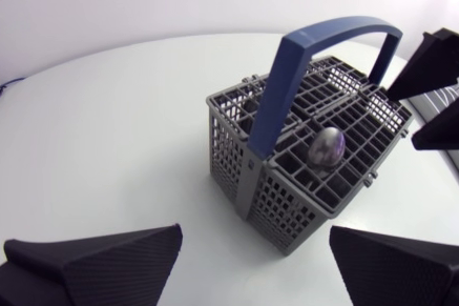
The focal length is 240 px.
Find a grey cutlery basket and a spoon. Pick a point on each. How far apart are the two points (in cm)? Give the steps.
Grey cutlery basket: at (234, 158), depth ≈ 21.8 cm
Spoon: at (327, 147), depth ≈ 16.2 cm
Difference across the image ≈ 7.0 cm
Depth difference = 21.8 - 16.2 = 5.6 cm
Distance = √(difference across the image² + depth difference²) = √(7.0² + 5.6²) = 9.0 cm
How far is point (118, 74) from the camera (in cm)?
39.9
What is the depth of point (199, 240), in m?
0.249
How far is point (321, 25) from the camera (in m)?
0.120
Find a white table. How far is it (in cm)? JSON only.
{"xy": [87, 137], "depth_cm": 30.1}
